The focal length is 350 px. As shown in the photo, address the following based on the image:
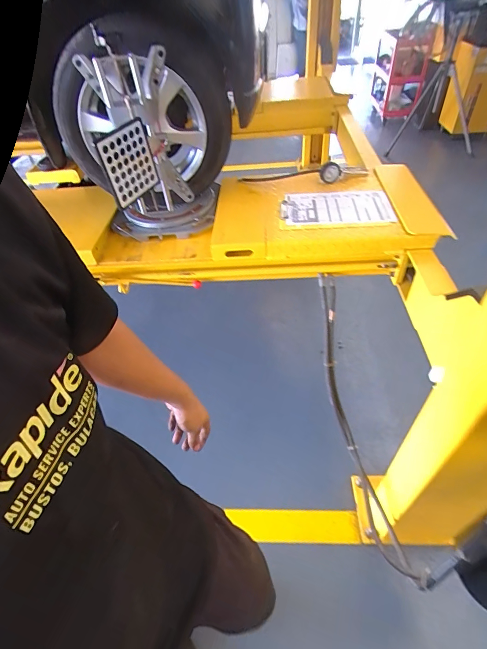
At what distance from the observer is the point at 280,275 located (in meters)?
1.132

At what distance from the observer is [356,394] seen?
158.3 cm

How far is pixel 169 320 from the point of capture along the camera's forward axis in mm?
2194

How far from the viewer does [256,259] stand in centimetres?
108.1

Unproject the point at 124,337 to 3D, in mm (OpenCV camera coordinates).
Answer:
(-161, 17, 476)

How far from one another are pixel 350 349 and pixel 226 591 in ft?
4.305

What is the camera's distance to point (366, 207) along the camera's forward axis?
1104mm

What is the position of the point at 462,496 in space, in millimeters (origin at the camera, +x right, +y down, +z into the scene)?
(481, 379, 776)

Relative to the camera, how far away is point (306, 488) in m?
1.468

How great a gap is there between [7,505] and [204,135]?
1.119m

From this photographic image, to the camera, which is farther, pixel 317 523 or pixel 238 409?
pixel 238 409

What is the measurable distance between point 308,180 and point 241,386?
45.27 inches

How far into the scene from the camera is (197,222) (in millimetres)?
1175

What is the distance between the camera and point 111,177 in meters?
0.873

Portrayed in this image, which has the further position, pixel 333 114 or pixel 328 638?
pixel 333 114

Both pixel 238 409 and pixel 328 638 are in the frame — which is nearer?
pixel 328 638

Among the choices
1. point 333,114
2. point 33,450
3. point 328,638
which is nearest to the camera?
point 33,450

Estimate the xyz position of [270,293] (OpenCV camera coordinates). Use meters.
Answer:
(0.147, -0.174, 1.945)

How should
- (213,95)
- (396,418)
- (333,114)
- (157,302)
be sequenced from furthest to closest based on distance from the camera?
(157,302)
(333,114)
(396,418)
(213,95)

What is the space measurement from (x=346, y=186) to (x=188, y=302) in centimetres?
124.6

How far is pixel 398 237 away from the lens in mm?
1001

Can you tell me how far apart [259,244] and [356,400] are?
0.896 metres

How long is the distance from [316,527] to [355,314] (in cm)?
98.1
